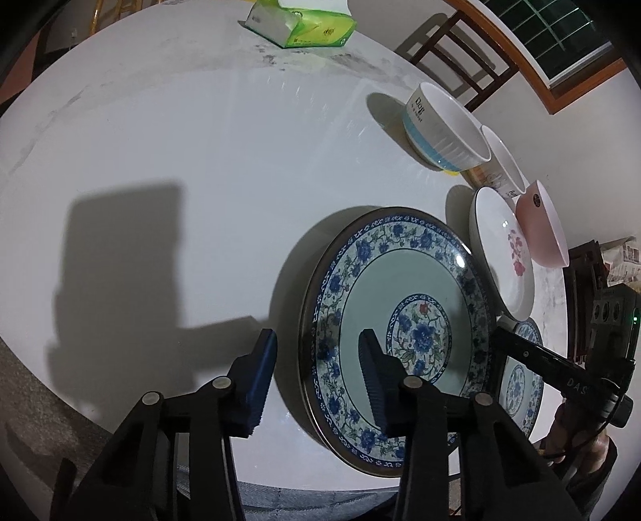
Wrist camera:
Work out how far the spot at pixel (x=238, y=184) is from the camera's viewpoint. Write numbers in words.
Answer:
Fifteen centimetres
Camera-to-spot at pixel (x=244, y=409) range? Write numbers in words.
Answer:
Seven centimetres
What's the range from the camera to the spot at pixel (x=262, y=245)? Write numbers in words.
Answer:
Fifteen centimetres
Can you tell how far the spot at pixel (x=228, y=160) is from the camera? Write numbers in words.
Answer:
Fifteen centimetres
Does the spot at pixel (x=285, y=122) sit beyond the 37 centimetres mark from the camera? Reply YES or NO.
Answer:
NO
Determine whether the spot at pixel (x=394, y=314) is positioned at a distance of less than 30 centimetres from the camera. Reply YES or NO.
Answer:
YES
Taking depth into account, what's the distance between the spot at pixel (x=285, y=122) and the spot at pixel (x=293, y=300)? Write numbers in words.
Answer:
Fifteen centimetres
